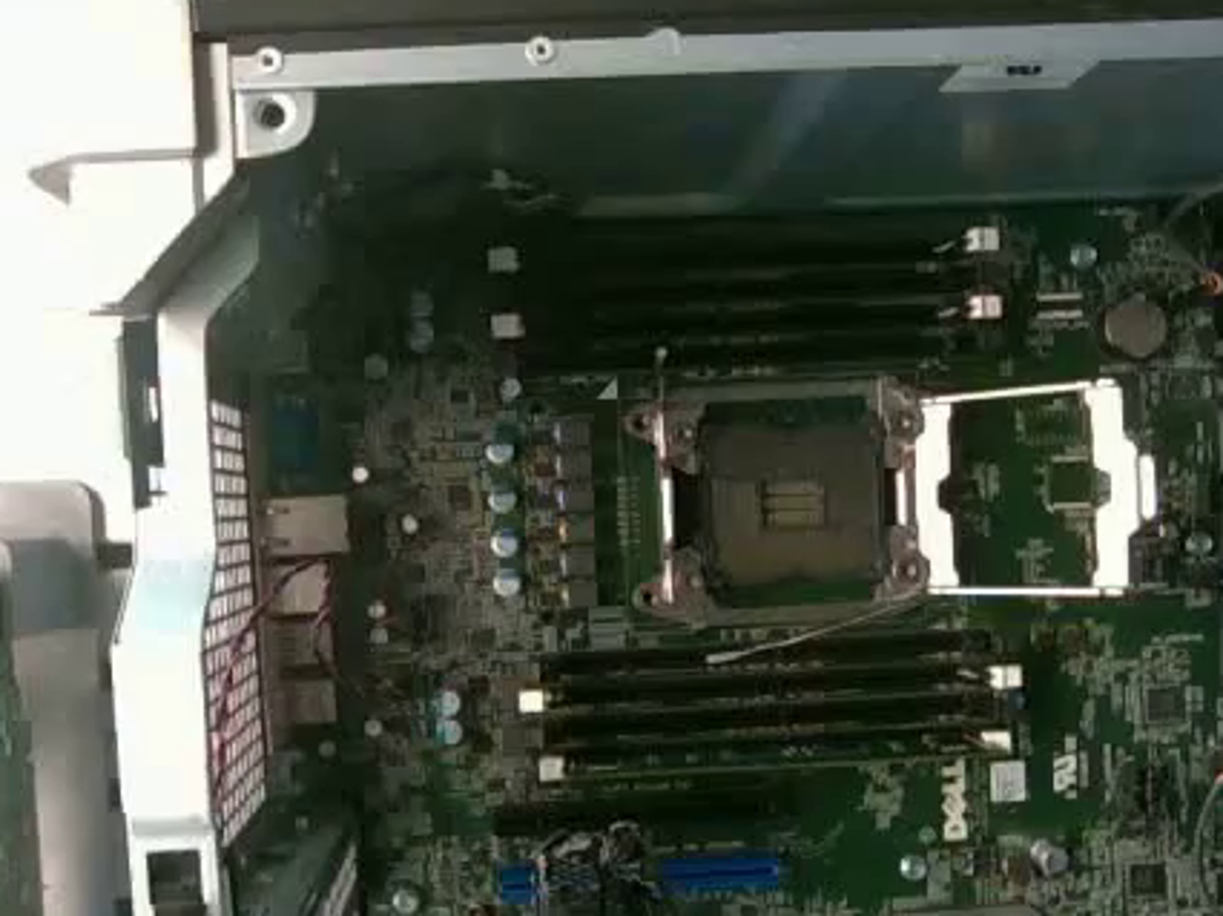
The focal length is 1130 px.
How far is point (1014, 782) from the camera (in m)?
0.367
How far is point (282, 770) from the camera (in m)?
0.332
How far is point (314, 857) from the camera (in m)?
0.306
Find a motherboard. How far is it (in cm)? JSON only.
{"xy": [742, 578], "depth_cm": 35.9}
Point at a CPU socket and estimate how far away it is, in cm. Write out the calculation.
Pixel: (788, 492)
Edges: (659, 508), (911, 498)
Span in the image = √((911 - 659)² + (508 - 498)²) = 252 px
Actual span ≈ 8.0 cm
Depth = focal length × actual span / span in the image = 1130 × 8.0 / 252 = 35.9 cm
